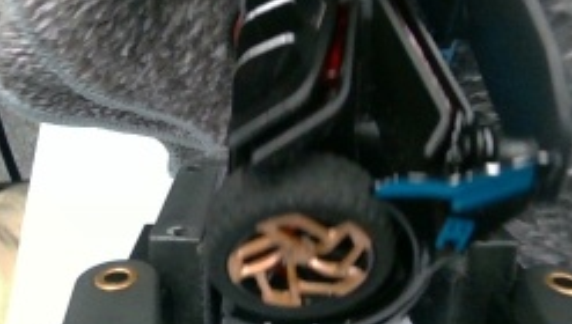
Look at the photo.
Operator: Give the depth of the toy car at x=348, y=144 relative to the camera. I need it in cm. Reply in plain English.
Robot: The toy car at x=348, y=144 appears at a camera distance of 7.2 cm.
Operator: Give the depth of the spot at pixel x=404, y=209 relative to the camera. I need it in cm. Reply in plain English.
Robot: The spot at pixel x=404, y=209 appears at a camera distance of 7.1 cm.
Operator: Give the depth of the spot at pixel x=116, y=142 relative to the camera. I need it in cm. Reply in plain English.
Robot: The spot at pixel x=116, y=142 appears at a camera distance of 23.2 cm.
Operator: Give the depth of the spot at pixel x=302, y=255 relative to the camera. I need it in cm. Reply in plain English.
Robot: The spot at pixel x=302, y=255 appears at a camera distance of 7.1 cm.
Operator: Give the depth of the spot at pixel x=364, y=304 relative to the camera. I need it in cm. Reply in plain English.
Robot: The spot at pixel x=364, y=304 appears at a camera distance of 7.6 cm.
